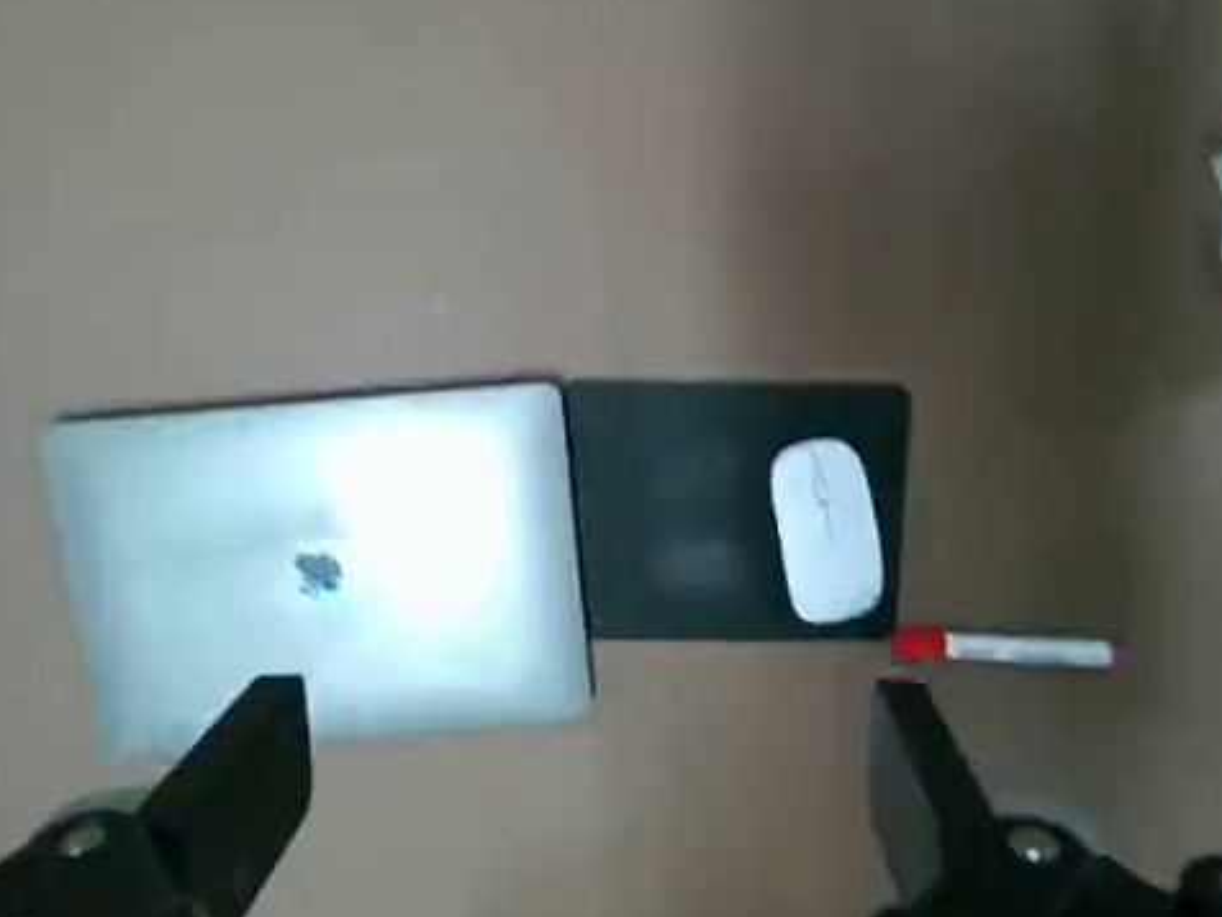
- the laptop longest visible dimension: 0.306 m
- width of the laptop in scene: 0.209 m
- depth to the laptop: 0.590 m
